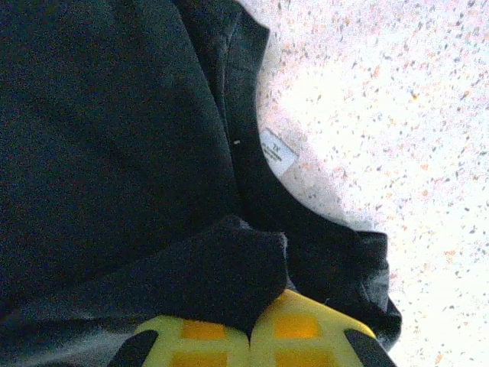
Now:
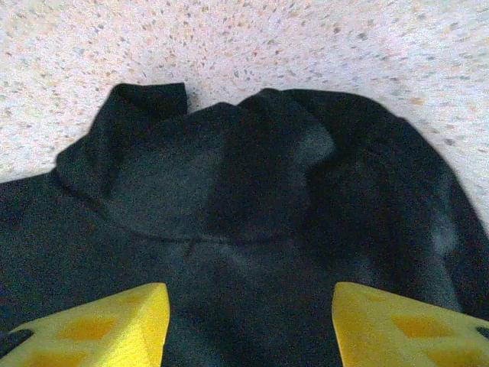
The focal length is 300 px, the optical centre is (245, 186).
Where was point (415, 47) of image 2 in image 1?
out of view
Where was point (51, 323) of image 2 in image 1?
on the gripper
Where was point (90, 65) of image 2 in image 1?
out of view
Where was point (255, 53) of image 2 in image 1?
out of view
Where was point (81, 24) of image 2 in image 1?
out of view
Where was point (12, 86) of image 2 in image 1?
out of view
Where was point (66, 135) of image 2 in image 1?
out of view
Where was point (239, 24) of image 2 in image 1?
out of view
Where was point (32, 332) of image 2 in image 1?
on the gripper
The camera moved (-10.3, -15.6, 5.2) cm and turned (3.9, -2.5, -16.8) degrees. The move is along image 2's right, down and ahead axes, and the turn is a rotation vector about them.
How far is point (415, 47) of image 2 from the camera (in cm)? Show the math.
In image 1: out of view, so can't triangulate
Depth: about 15.9 cm
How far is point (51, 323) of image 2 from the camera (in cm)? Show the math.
In image 1: it moves with the camera, so can't triangulate
Depth: about 6.7 cm
